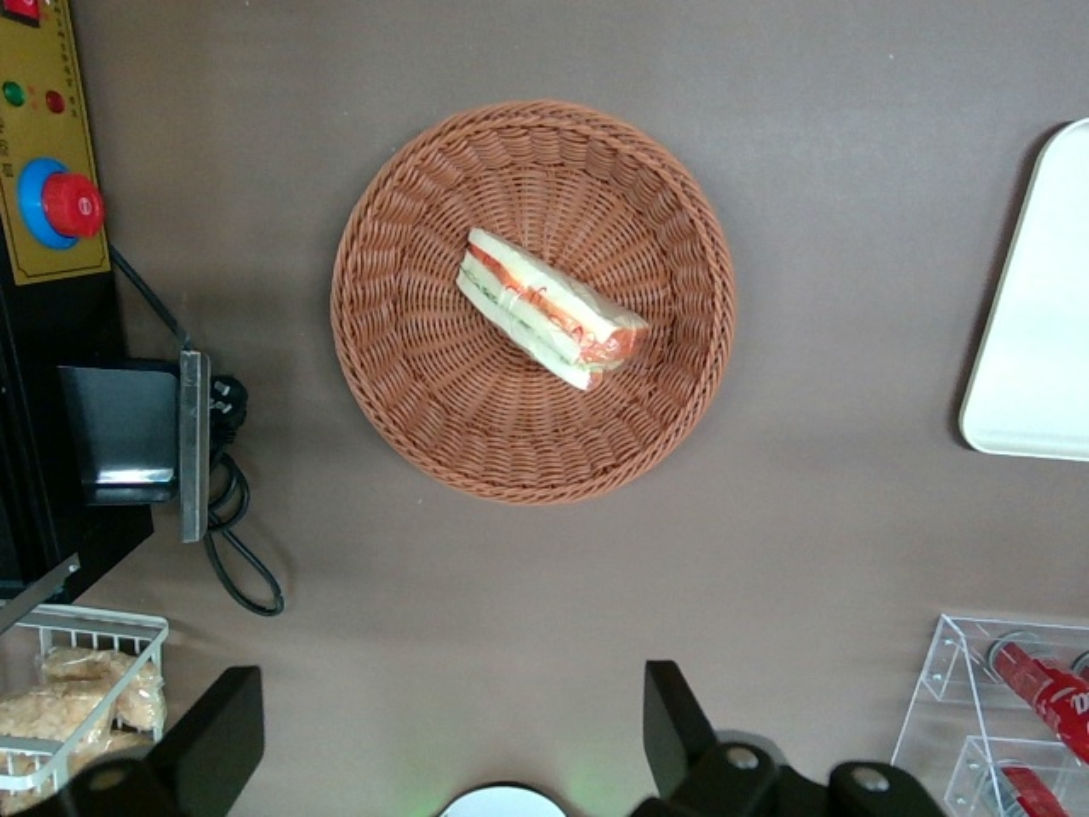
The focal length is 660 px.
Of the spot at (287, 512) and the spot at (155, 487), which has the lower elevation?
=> The spot at (287, 512).
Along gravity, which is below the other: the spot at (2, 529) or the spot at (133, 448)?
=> The spot at (133, 448).
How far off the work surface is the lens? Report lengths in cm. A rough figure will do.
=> 53 centimeters.
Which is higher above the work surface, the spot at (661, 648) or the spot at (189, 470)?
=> The spot at (189, 470).
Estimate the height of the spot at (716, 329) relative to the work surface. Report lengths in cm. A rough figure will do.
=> 6 centimeters.
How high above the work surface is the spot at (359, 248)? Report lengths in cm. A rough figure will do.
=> 5 centimeters.
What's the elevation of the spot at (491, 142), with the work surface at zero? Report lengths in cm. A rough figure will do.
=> 4 centimeters.
